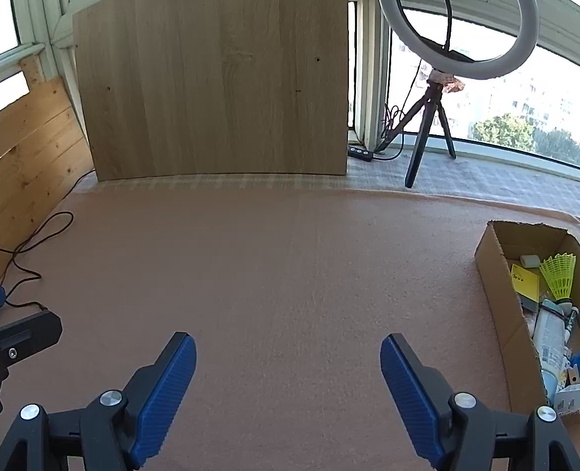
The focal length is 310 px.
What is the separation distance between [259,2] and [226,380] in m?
0.544

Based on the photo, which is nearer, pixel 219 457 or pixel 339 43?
pixel 219 457

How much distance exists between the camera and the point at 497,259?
11.89 inches

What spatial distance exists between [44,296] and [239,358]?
1.130 ft

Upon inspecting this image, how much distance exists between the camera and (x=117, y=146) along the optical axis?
565 mm

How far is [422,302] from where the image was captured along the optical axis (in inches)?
13.10

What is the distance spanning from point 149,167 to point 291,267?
399 millimetres

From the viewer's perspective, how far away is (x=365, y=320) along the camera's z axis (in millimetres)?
323

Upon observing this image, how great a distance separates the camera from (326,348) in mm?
300

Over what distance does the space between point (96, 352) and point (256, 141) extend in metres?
0.424

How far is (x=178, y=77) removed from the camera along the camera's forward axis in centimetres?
48.1

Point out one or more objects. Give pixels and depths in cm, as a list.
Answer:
- checked cloth (534, 189): 51.6 cm

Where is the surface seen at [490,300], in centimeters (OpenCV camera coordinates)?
(24.9, 7.7, 31.5)

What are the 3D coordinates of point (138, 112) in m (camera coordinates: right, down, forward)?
(-0.298, -0.250, 0.522)

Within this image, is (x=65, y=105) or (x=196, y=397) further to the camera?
(x=65, y=105)

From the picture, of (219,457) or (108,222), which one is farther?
(108,222)

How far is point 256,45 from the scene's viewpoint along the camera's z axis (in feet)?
1.447

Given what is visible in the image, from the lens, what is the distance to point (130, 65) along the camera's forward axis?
47.1cm
